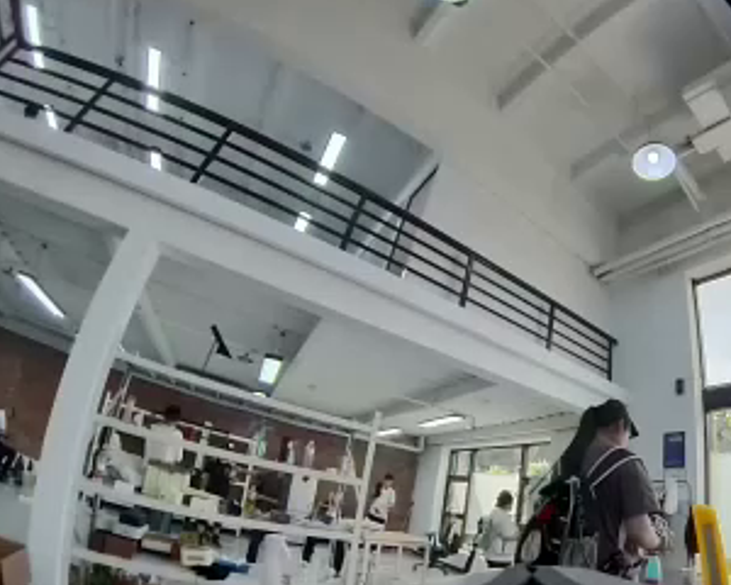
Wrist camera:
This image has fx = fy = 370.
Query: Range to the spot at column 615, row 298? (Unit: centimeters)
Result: I'd estimate 494.2 cm.
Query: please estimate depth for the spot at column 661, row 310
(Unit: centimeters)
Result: Its depth is about 403.1 cm.
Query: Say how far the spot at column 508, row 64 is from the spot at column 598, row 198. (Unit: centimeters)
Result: That's roughly 243.8 cm.
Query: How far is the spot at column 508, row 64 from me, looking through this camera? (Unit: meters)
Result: Looks like 4.302 m.
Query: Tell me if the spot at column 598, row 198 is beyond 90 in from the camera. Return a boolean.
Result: true
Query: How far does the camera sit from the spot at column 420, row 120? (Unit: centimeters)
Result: It's roughly 455.3 cm from the lens.
